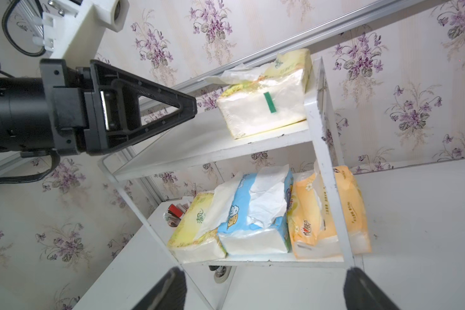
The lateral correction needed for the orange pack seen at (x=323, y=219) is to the right.
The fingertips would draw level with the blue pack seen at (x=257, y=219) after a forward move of 0.170 m.
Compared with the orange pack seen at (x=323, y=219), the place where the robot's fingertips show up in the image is lower.
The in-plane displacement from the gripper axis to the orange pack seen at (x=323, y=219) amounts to 0.078 m right and 0.101 m down.
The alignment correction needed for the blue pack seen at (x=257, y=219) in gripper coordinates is 0.006 m left and 0.120 m down.
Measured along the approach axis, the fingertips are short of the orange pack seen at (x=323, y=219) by 0.150 m.
